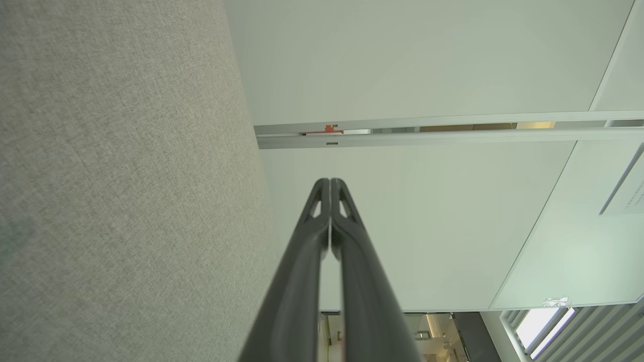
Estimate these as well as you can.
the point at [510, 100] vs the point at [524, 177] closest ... the point at [510, 100]
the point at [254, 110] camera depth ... 71.2 centimetres
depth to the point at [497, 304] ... 103.5 centimetres
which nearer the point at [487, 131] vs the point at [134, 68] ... the point at [134, 68]
